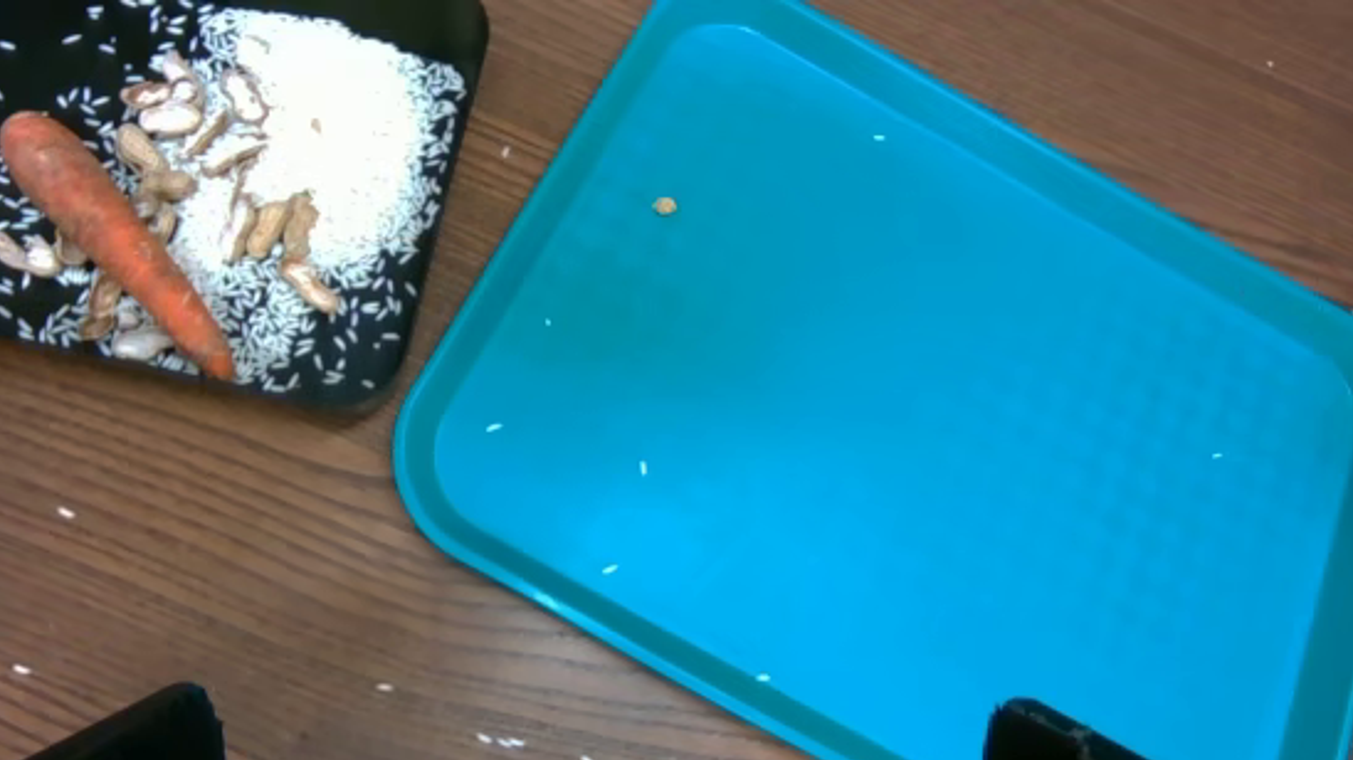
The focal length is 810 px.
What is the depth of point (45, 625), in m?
0.286
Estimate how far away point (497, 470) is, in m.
0.320
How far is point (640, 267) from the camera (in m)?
0.349
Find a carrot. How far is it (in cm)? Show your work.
Location: (55, 171)
Edge pixels: (8, 120), (231, 357)
Apparent span = √((231 − 8)² + (357 − 120)²) = 325 px
Real span ≈ 11.7 cm
Depth = focal length × real span / apparent span = 810 × 11.7 / 325 = 29.2 cm
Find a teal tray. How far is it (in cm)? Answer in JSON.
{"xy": [890, 430], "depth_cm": 34.9}
